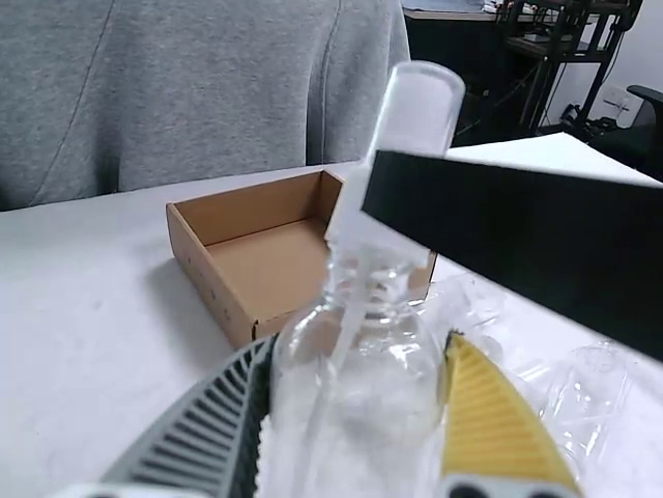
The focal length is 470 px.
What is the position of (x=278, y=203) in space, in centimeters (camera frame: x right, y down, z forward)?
(-5.1, -4.4, 43.9)

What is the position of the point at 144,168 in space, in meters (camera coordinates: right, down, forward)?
(-0.191, -0.083, 0.475)

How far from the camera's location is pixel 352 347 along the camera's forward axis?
0.104 m

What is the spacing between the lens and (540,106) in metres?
1.871

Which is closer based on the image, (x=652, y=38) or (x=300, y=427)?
(x=300, y=427)

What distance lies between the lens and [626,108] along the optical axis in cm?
216.6

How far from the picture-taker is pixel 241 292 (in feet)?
1.221

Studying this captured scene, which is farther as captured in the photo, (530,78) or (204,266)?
(530,78)

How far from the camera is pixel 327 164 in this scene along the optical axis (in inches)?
22.82

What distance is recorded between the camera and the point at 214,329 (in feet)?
1.112

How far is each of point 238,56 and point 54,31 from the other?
0.497ft

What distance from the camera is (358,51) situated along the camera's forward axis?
1.704 ft

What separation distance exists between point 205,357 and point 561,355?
9.97 inches

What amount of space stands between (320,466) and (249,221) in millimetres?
342

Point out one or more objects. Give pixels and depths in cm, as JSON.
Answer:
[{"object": "cardboard box", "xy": [259, 259], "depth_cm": 40.8}]

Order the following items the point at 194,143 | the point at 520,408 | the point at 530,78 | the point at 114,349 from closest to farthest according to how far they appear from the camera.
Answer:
1. the point at 520,408
2. the point at 114,349
3. the point at 194,143
4. the point at 530,78

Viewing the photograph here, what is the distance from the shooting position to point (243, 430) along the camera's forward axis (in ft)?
0.296

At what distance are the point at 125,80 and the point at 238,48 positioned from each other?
106 mm
